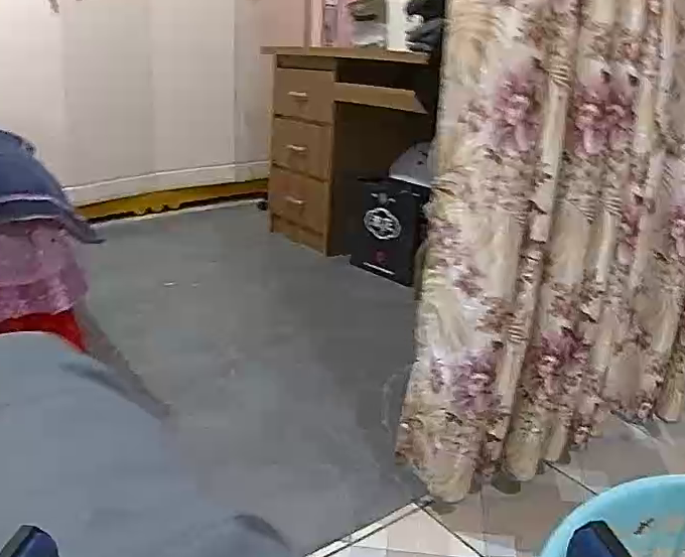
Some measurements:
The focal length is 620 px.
How far does the camera sit from pixel x=100, y=250? Tell me briefly. 2.21 m, roughly.
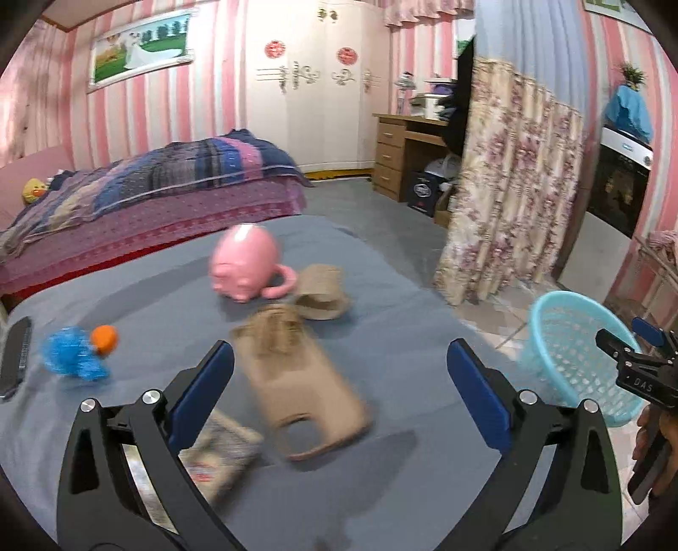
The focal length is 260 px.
How far does the camera sit from pixel x=312, y=168? Tell me briefly. 2.57 m, roughly.
